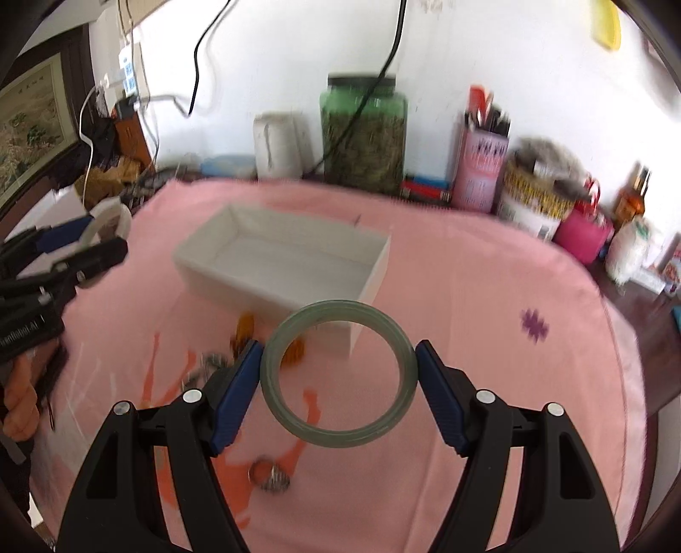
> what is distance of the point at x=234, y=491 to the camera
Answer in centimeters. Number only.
11.9
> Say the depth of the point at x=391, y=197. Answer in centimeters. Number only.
33.0
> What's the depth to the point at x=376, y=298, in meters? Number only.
0.227
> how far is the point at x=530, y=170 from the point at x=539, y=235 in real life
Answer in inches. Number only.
3.3
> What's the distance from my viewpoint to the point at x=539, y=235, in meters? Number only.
0.257
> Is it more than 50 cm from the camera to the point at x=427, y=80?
Nope
